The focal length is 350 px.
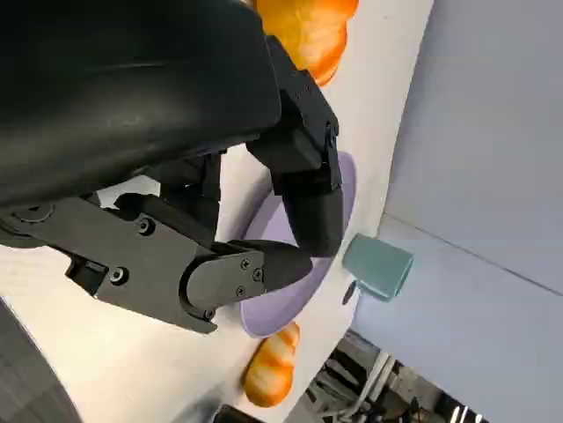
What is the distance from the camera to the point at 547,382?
23.69 inches

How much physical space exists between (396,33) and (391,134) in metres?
0.163

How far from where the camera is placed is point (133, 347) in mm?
236

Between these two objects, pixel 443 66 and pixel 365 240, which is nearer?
pixel 443 66

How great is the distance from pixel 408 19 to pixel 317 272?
12.66 inches

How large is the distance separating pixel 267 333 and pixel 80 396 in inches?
7.22

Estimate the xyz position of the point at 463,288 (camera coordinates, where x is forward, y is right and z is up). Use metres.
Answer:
(0.629, 0.323, -0.139)

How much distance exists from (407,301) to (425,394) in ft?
8.287

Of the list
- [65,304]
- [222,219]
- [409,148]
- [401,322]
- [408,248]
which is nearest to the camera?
[65,304]

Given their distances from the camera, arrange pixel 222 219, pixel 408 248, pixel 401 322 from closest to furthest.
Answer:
pixel 222 219
pixel 408 248
pixel 401 322

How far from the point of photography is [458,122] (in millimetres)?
503

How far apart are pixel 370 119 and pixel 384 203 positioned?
259 millimetres

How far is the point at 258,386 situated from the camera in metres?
0.413

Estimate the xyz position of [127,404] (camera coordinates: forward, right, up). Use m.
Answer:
(0.255, -0.118, -0.143)

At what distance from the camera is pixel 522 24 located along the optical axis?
406 millimetres

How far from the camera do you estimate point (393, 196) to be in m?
0.639

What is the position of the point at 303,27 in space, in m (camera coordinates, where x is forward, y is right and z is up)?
(0.192, 0.009, 0.104)

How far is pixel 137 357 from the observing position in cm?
24.5

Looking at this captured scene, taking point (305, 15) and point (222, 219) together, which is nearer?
point (305, 15)

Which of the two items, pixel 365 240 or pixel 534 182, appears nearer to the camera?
pixel 534 182

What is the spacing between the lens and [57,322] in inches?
7.04

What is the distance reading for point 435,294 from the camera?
26.67 inches

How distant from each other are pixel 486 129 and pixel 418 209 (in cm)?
18.1
